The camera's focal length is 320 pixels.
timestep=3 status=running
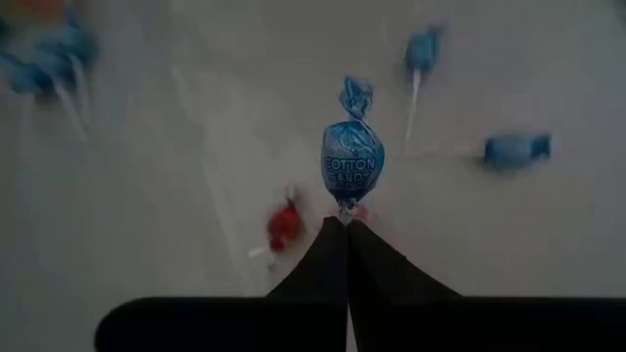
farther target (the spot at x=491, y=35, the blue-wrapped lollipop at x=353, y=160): spot at x=491, y=35
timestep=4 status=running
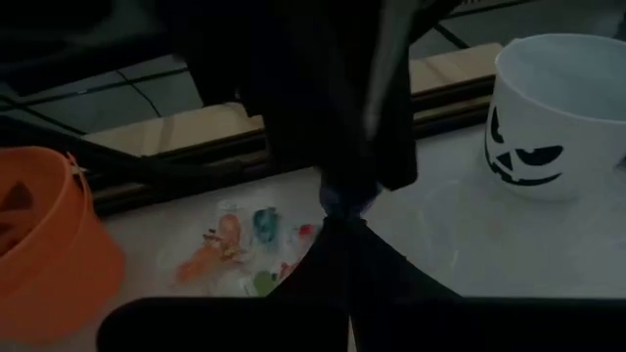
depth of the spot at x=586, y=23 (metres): 2.282
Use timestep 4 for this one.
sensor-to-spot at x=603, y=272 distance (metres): 0.281
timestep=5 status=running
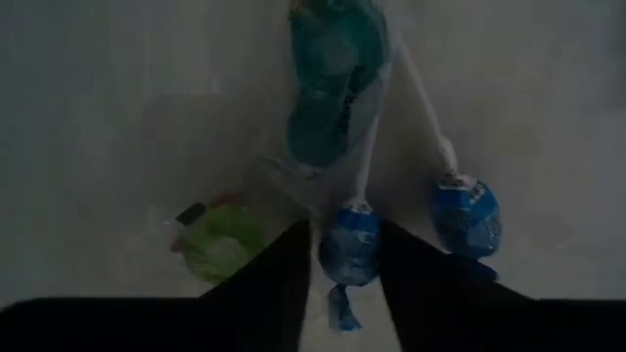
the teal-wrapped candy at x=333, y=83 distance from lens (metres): 0.086
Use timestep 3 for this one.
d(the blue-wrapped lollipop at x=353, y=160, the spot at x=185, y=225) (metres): 0.143
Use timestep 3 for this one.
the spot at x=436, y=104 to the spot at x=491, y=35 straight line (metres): 0.061
